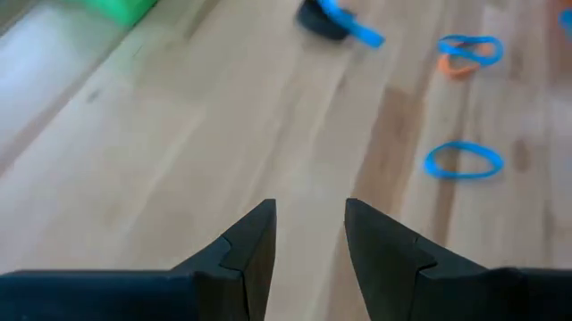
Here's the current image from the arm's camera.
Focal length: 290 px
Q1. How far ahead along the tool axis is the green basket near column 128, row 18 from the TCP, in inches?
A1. 6.2 inches ahead.

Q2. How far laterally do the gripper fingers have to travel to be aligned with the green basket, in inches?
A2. Estimate: 5.5 inches left.

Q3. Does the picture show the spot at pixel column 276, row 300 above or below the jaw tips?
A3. The spot at pixel column 276, row 300 appears below the jaw tips in the picture.

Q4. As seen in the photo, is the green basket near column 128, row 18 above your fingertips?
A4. Yes.

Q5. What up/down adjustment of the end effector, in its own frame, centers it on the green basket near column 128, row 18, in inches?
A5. You'd move 3.4 inches up.

